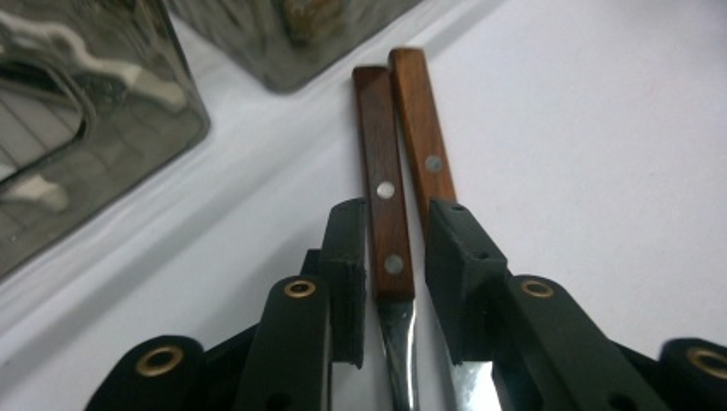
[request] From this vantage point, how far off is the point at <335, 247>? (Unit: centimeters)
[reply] About 7.8 cm.
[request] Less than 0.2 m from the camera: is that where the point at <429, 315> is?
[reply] Yep.
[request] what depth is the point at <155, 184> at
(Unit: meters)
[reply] About 0.136 m.
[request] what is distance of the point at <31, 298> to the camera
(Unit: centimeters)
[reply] About 11.5 cm.
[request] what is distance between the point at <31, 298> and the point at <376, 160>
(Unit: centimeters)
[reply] About 11.9 cm.
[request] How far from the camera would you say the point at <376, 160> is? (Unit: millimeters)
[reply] About 135 mm.
